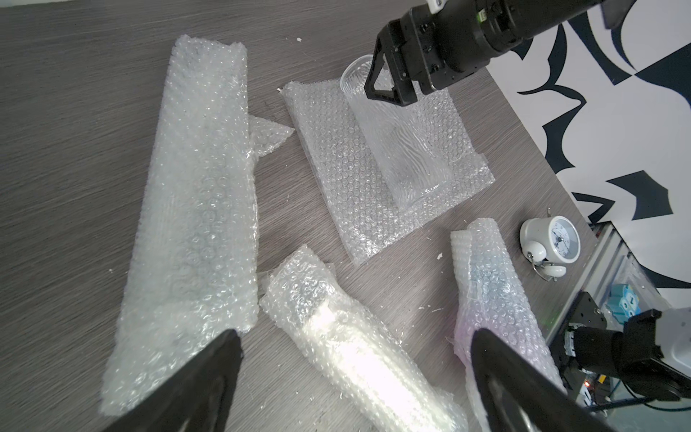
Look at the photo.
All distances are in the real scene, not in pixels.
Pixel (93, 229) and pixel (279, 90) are 0.258m apart.
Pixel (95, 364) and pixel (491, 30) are 0.417m apart.
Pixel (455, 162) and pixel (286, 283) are 0.347m apart.
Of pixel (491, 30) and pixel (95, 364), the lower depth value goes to pixel (491, 30).
